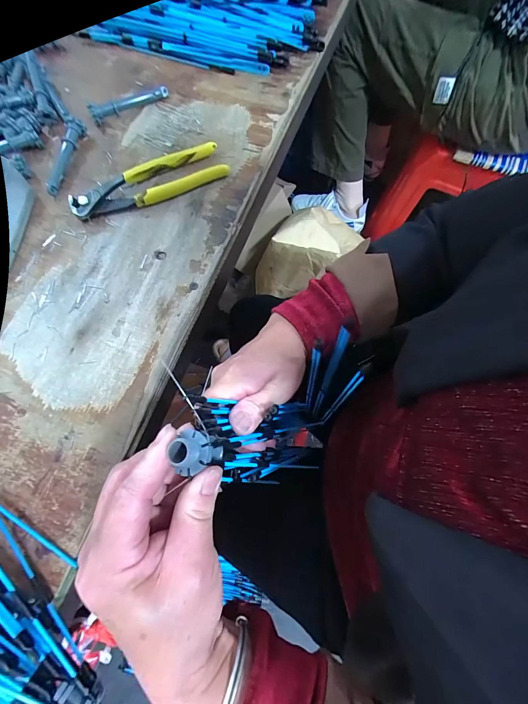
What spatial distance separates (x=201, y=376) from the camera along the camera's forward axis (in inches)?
42.76

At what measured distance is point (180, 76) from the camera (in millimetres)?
404

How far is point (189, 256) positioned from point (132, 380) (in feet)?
0.437

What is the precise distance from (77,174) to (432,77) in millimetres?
645

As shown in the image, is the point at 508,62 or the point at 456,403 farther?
the point at 508,62

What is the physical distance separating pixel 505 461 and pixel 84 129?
502 mm

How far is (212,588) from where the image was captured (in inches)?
6.04

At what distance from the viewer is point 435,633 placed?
132 millimetres

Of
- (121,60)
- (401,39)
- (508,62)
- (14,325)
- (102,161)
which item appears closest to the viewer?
(14,325)

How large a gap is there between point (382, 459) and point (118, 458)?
0.216 m

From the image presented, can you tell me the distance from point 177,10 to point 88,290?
0.436 meters

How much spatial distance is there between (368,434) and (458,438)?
0.117 m

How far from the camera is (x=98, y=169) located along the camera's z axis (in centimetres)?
34.8

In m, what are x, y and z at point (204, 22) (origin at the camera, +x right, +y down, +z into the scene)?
(-0.081, -0.451, 0.415)

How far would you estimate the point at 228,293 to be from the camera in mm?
934

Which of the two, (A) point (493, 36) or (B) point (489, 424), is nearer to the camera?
(B) point (489, 424)

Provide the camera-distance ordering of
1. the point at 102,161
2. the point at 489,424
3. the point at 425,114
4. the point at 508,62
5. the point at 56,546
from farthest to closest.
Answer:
the point at 425,114 > the point at 508,62 > the point at 102,161 > the point at 56,546 > the point at 489,424

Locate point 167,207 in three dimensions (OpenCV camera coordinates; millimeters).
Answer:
(-104, -156, 326)

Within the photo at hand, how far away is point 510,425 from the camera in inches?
5.73

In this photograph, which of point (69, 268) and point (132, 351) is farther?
point (69, 268)

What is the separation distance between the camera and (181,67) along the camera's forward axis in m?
0.412

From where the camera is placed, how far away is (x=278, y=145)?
0.357 m

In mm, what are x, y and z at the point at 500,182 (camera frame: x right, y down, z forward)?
(187, -134, 240)
